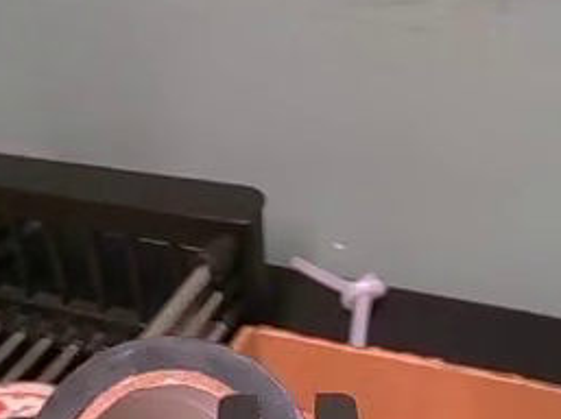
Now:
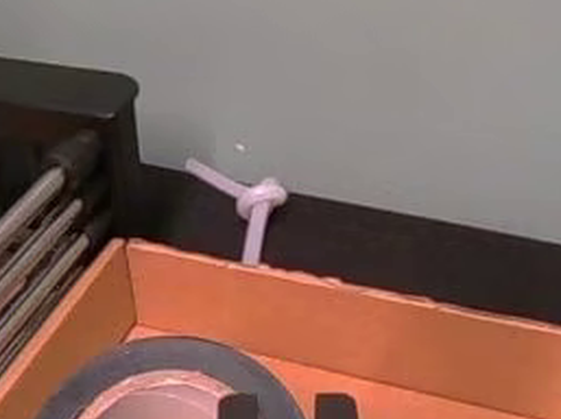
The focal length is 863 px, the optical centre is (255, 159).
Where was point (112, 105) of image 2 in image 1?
[246, 214]
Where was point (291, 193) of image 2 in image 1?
[390, 287]
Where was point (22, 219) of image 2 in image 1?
[178, 308]
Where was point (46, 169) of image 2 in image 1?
[194, 266]
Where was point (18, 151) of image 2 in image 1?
[158, 252]
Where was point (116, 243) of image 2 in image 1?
[246, 329]
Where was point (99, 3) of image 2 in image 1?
[218, 123]
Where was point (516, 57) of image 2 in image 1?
out of view
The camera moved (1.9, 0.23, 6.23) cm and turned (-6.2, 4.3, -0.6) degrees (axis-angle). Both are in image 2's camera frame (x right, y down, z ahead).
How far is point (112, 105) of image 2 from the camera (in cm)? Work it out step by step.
Match in image 1: (246, 214)
Lens distortion: small
With the camera's turn undone = (246, 214) rotated by (6.2, -4.3, 0.6) degrees = (181, 120)
Disparity in x = 181 − 112 = 69 px
Pixels from centre = 181 − 255 = -74 px
Depth = (focal length × move right − pixels from centre × move ahead) / disparity = (863 × 1.9 − (-74) × 6.23) / 69 = (1639.7 − (-461.02)) / 69 = 2100.72 / 69 = 30.4 cm
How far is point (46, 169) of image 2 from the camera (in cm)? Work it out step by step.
Match in image 1: (194, 266)
Lens distortion: small
With the camera's turn undone = (194, 266) rotated by (6.2, -4.3, 0.6) degrees = (128, 172)
Disparity in x = 128 − 46 = 82 px
Pixels from centre = 128 − 255 = -127 px
Depth = (focal length × move right − pixels from centre × move ahead) / disparity = (863 × 1.9 − (-127) × 6.23) / 82 = (1639.7 − (-791.21)) / 82 = 2430.91 / 82 = 29.6 cm
